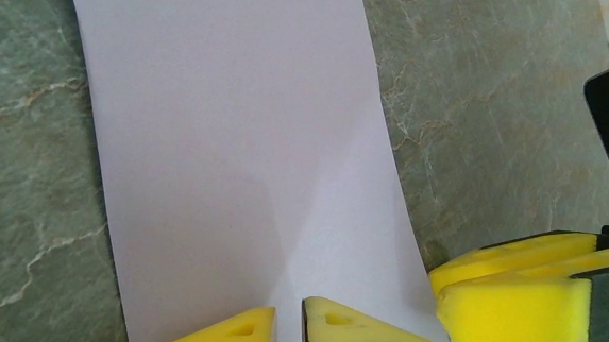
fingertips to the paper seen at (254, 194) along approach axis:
2.2 centimeters
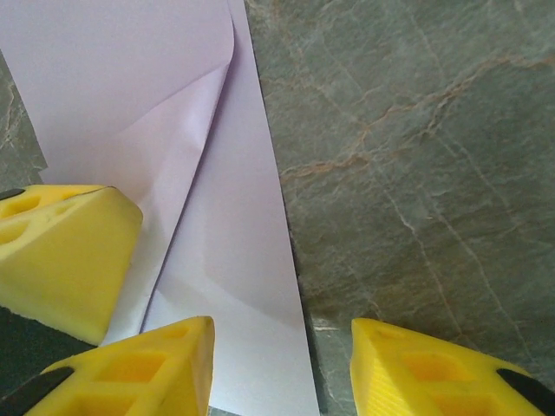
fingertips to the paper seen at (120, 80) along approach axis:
5.2 centimeters
